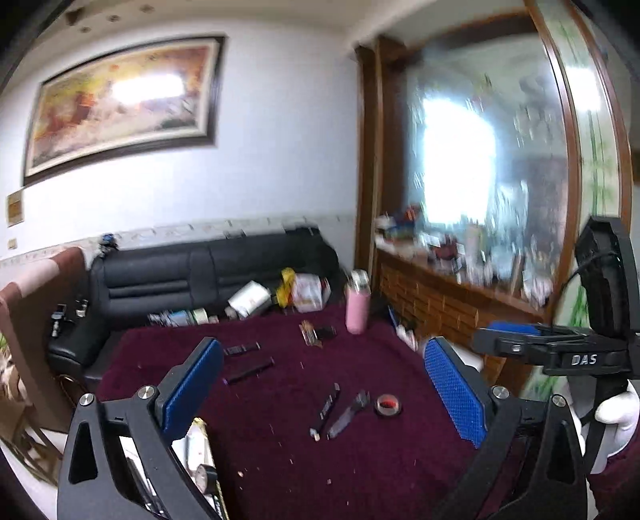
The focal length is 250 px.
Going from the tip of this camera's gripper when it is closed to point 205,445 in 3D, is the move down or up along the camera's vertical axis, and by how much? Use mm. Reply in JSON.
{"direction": "down", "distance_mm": 267}

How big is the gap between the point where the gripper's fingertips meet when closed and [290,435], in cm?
37.5

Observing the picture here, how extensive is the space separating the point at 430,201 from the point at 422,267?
16.81 inches

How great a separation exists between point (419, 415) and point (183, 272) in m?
1.442

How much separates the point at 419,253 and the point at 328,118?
1.251m

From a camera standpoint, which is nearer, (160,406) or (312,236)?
(160,406)

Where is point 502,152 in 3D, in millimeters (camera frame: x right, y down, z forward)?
(850, -554, 812)

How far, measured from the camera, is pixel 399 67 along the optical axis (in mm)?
1242

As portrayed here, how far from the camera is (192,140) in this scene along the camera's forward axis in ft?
4.363

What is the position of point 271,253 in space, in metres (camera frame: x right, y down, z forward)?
(-0.329, -0.118, 1.596)

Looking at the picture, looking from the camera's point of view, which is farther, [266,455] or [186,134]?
[186,134]

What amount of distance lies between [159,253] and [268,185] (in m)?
0.896

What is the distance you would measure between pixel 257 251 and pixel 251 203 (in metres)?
0.380

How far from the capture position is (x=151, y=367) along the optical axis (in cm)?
49.1

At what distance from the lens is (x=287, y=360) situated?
0.598 metres

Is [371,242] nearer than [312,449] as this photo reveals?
No

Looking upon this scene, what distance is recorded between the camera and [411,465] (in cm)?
30.7

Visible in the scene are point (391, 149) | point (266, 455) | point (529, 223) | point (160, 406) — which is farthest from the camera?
point (391, 149)

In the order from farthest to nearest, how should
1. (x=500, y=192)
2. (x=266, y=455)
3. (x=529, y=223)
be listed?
(x=500, y=192), (x=529, y=223), (x=266, y=455)

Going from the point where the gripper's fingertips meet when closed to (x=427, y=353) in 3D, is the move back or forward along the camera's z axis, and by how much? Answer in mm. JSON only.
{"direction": "back", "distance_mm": 24}

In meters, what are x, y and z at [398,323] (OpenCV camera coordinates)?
(0.456, 0.313, 1.379)

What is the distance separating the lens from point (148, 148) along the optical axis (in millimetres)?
1204

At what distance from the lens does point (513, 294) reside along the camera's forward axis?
78.4 cm

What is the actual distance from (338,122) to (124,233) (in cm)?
181.9

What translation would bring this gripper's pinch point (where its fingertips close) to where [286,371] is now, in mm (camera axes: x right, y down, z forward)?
(-85, 211, 427)

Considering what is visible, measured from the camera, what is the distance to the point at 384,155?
4.644 feet

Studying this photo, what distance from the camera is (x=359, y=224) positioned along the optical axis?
5.895ft
